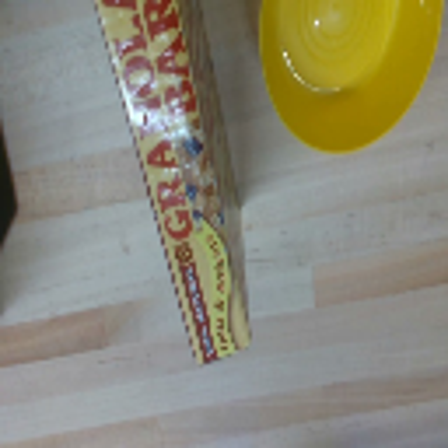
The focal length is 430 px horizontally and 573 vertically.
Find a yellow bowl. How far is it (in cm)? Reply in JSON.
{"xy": [351, 68], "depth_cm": 31.5}
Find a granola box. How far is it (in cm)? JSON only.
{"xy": [183, 166], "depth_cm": 18.6}
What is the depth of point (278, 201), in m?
0.346
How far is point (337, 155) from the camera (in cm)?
33.5
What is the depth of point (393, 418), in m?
0.425
